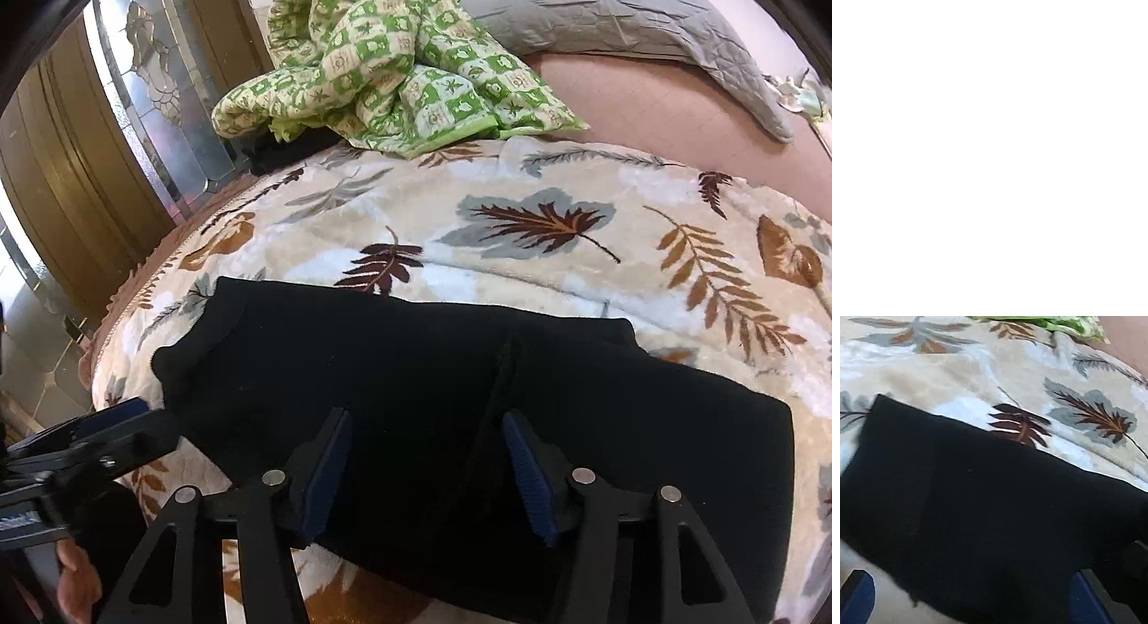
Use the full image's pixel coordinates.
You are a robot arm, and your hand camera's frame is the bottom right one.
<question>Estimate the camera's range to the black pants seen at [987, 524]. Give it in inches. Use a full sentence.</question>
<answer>The distance from the camera to the black pants seen at [987, 524] is 7.1 in.</answer>
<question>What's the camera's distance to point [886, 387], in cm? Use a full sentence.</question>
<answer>Point [886, 387] is at a depth of 24.3 cm.</answer>
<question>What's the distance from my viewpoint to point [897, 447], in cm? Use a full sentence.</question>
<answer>The estimated depth of point [897, 447] from the camera is 17.8 cm.</answer>
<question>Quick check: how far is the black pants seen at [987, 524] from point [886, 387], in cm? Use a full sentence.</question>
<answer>The 3D distance between the black pants seen at [987, 524] and point [886, 387] comes to 14.9 cm.</answer>
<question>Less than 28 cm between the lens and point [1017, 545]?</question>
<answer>yep</answer>
